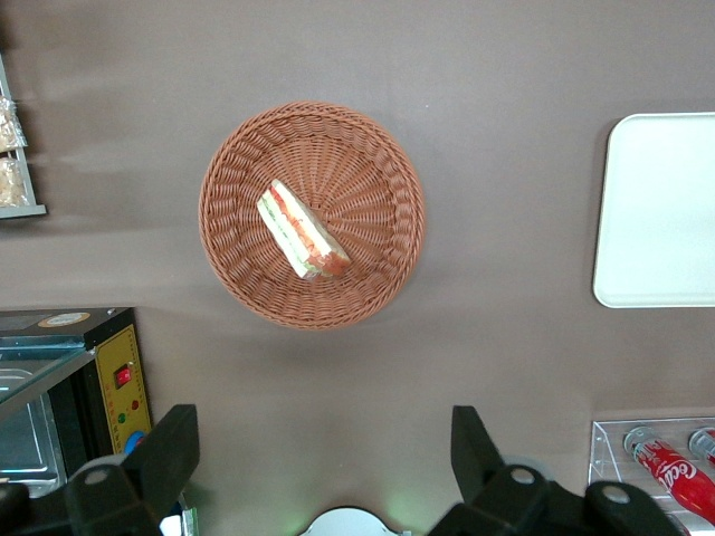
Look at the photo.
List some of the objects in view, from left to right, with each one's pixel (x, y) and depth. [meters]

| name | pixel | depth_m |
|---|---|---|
| packaged bread | [12, 192] | 0.596 |
| gray rack | [31, 209] | 0.600 |
| wrapped sandwich | [310, 249] | 0.505 |
| brown wicker basket | [337, 160] | 0.583 |
| clear plastic bin | [609, 460] | 0.685 |
| white tray | [656, 240] | 0.603 |
| red cola bottle | [687, 485] | 0.563 |

